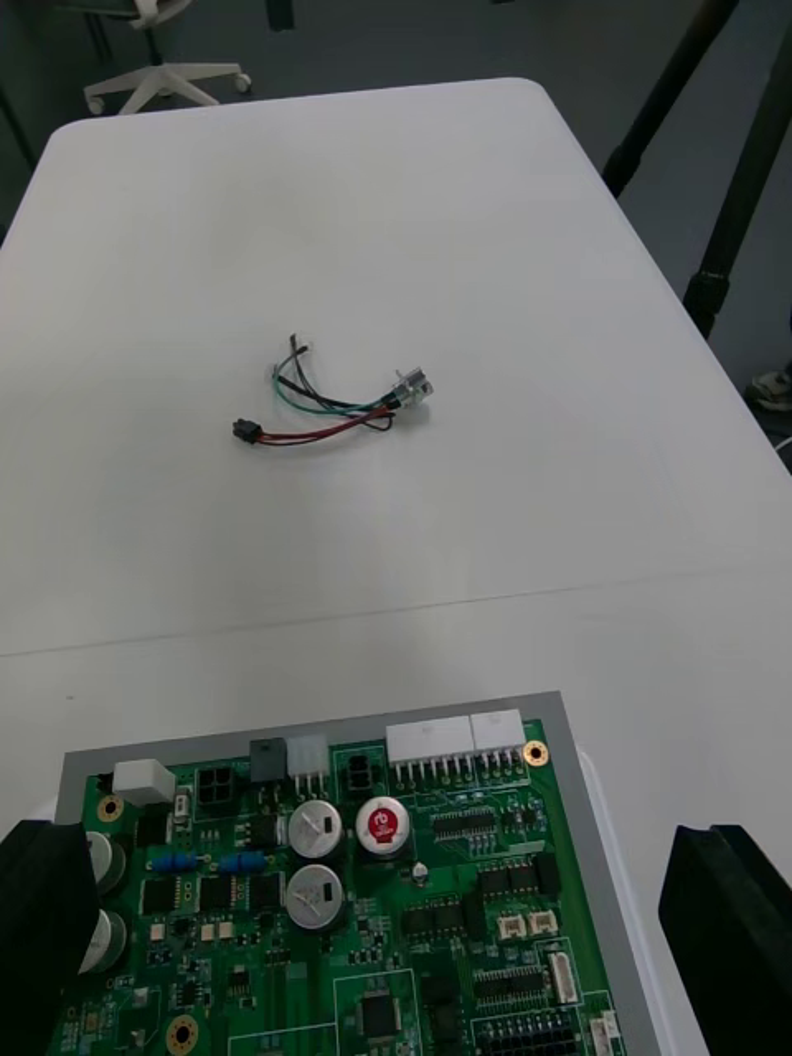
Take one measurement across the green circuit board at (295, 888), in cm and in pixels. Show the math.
Actual size ≈ 15.9 cm
Edge pixels: (114, 888), (583, 888)
Apparent size = 583 - 114 = 469 px
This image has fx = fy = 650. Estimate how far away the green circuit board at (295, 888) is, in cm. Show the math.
Depth = focal length × actual size / apparent size = 650 × 15.9 / 469 = 22.0 cm
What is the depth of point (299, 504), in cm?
50.2
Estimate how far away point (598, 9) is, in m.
3.203
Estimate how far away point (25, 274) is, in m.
0.717
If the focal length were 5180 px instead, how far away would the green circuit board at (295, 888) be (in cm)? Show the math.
Depth = focal length × actual size / apparent size = 5180 × 15.9 / 469 = 175.6 cm
